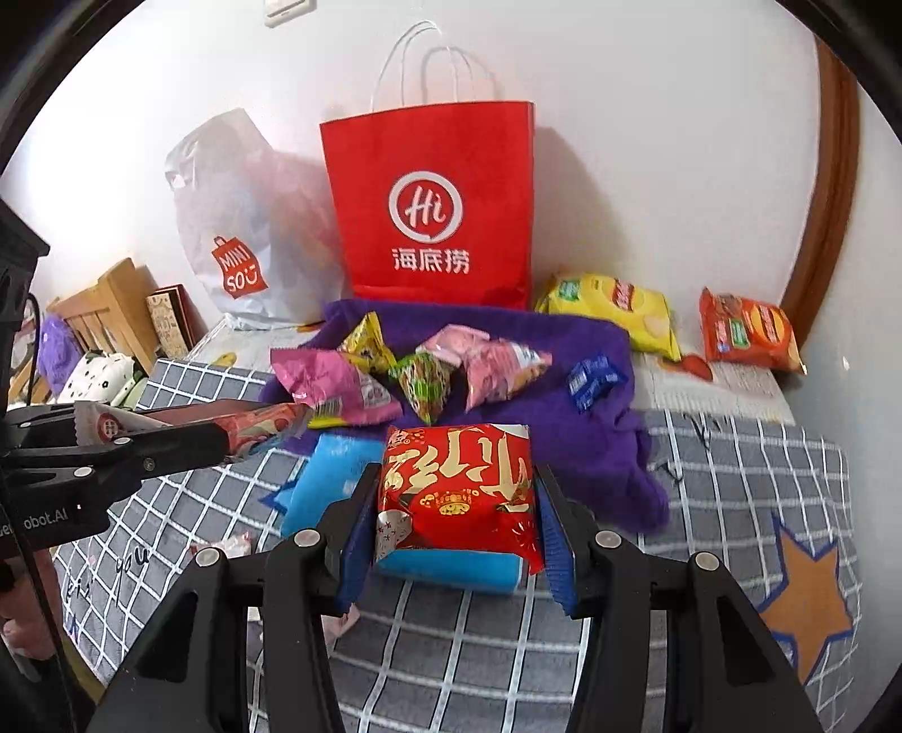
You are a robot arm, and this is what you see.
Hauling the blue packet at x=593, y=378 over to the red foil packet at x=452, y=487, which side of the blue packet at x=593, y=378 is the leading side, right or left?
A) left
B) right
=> A
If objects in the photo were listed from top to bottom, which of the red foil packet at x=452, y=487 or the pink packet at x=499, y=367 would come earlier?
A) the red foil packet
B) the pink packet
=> B
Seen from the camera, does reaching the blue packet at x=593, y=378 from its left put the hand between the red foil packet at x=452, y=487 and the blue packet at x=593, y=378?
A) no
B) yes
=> B
